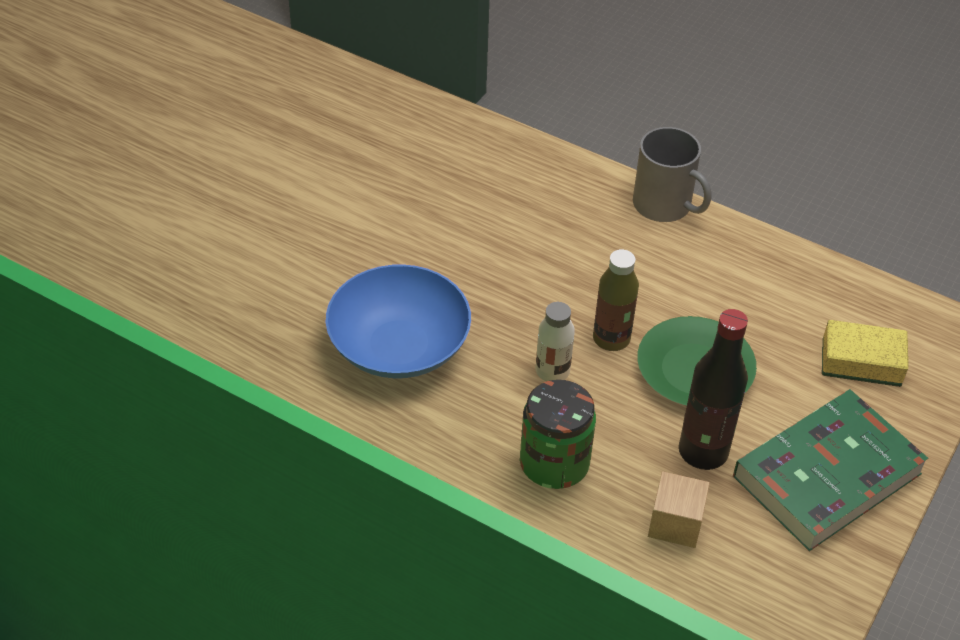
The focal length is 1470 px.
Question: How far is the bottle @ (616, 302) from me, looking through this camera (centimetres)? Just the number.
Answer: 177

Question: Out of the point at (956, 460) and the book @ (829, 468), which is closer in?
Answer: book @ (829, 468)

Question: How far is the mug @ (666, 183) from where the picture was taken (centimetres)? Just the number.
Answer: 194

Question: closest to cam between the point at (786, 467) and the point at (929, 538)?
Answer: point at (786, 467)

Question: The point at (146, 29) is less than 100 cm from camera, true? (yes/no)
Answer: no

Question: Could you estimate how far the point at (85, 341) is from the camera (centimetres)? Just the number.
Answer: 148

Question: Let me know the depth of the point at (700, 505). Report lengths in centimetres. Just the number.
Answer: 162

